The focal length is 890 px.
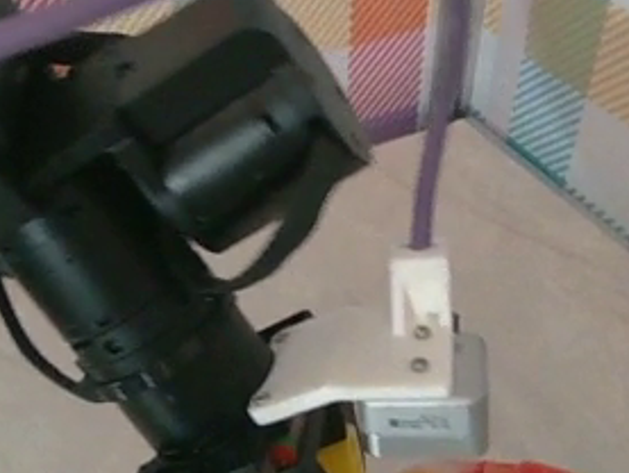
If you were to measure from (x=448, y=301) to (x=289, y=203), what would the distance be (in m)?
0.073

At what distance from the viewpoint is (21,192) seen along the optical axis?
24.7 cm

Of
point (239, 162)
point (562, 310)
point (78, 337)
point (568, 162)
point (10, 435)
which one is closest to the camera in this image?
point (239, 162)

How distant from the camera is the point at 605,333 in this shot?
67.7 cm

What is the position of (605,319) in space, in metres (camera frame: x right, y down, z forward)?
(0.219, 0.063, 0.688)

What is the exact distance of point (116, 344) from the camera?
287mm

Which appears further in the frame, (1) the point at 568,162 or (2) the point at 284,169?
(1) the point at 568,162

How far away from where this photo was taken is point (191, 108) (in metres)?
0.256

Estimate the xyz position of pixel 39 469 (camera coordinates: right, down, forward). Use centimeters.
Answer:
(-18.1, 15.4, 57.2)

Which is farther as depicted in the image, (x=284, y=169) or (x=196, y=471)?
(x=196, y=471)

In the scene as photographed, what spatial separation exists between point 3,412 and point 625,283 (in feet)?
1.590

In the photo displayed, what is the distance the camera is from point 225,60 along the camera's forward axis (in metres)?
0.250

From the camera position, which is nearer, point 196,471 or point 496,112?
point 196,471

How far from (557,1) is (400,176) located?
7.86 inches

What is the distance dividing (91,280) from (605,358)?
1.573 feet

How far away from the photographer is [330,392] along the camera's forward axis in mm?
293

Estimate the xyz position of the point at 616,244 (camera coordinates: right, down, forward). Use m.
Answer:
(0.249, 0.007, 0.757)

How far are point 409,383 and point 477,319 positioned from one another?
41.1 centimetres

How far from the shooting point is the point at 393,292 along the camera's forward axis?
1.020 feet

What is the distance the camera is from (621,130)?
76.5 cm

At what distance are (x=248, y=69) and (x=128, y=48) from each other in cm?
4.5

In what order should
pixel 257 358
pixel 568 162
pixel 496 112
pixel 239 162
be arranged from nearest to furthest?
pixel 239 162
pixel 257 358
pixel 568 162
pixel 496 112

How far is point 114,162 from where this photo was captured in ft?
0.926
